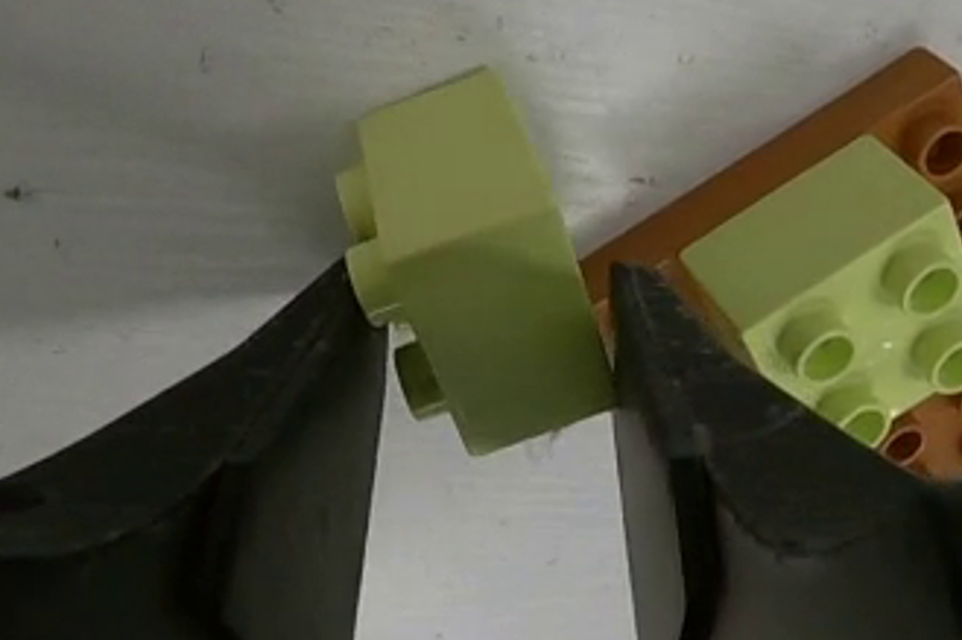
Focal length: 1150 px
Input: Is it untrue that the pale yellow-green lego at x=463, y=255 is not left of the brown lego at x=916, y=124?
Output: yes
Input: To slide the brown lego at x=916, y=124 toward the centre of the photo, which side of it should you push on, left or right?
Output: right
